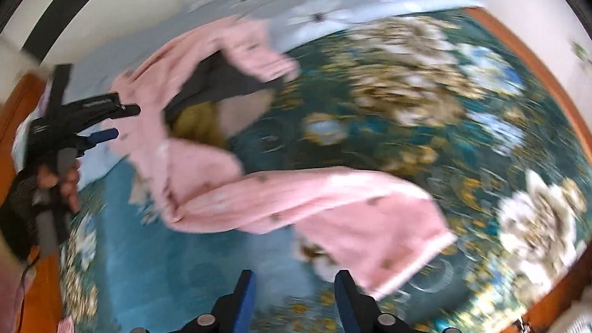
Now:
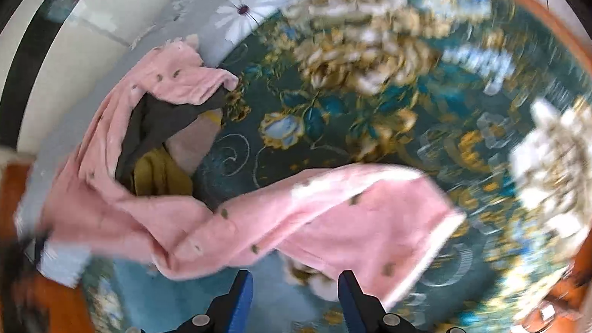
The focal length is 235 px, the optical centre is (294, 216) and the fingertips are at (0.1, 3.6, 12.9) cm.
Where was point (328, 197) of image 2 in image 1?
[354, 191]
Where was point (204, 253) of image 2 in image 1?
[224, 210]
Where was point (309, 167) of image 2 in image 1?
[341, 165]
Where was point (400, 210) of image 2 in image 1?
[407, 219]
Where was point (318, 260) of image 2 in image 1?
[329, 242]
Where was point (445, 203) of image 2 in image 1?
[443, 223]
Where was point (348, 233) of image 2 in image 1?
[361, 226]
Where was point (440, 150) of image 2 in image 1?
[446, 183]
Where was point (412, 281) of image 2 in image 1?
[403, 279]
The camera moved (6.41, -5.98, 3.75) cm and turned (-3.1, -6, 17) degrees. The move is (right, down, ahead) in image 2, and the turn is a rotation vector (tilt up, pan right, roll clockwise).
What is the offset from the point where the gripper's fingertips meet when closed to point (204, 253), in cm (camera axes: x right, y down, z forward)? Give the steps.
Same point in image 1: (224, 210)
Lens distortion: too large to triangulate
Depth by eye ≈ 32.2 cm
Right of the camera ≈ -13.1 cm
Down from the camera ≈ 5.4 cm
From the fingertips = (right, down, depth) - fingertips = (-13.1, 5.4, 32.2) - (0.1, 3.6, 12.9) = (-13.2, 1.8, 19.3) cm
Between the fingers? no
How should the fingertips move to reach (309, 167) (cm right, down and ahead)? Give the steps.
Same point in image 1: (341, 165)
Lens distortion: small
Without the rotation = (341, 165) rotated by (3.1, 6, -17) degrees = (348, 135)
Shift in x = 348 - 309 = 39 px
Pixels from centre = 348 - 294 = 54 px
Depth = (focal length · move right - pixels from centre · move ahead) / shift = (235 · 6.41 - 54 · 3.75) / 39 = (1506.35 - 202.5) / 39 = 1303.85 / 39 = 33.4 cm
Right of the camera = (x - centre x) · depth / focal length = (309 - 294) · 33.4 / 235 = 2.1 cm
Down from the camera = (y - centre y) · depth / focal length = (167 - 216) · 33.4 / 235 = -7.0 cm
From the fingertips = (right, down, depth) - fingertips = (2.1, -7.0, 33.4) - (0.1, 3.6, 12.9) = (2.0, -10.6, 20.5) cm
Between the fingers? no
